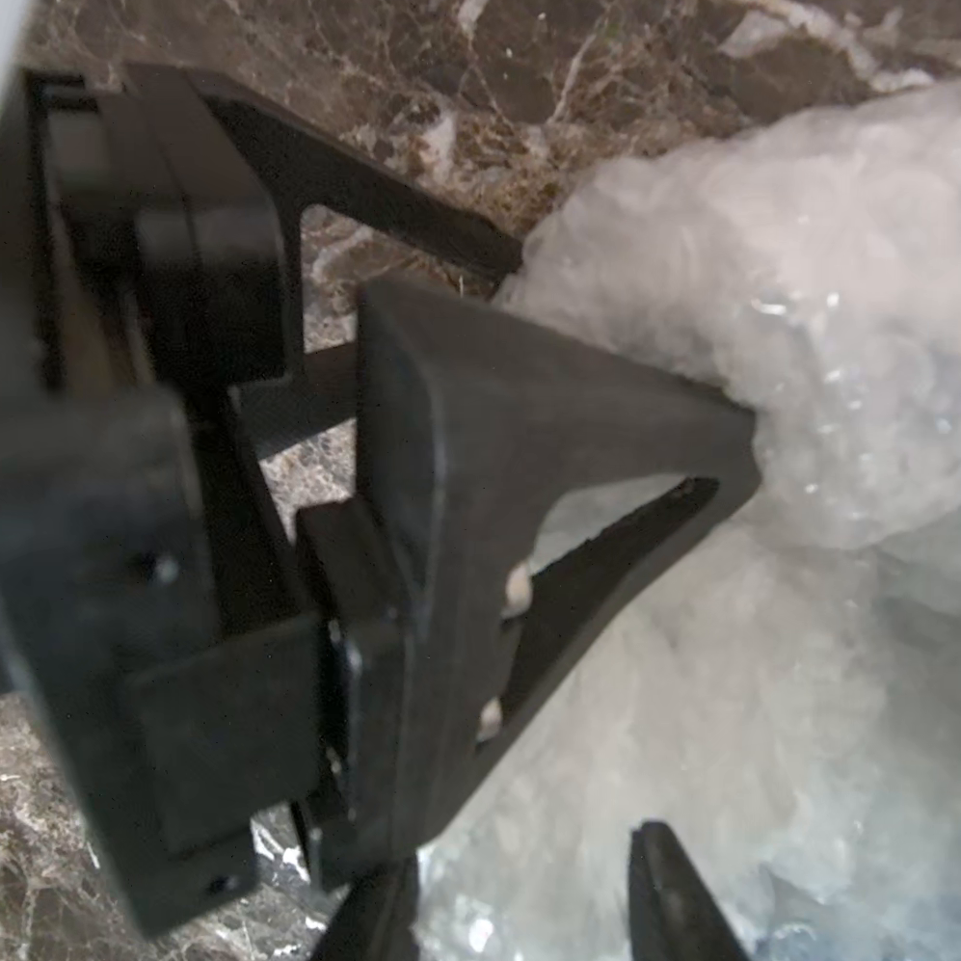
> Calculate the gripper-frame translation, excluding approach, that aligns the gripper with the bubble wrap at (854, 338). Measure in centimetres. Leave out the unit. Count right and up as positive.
[4.4, 6.6]
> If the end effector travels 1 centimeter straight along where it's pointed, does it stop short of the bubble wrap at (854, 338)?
yes
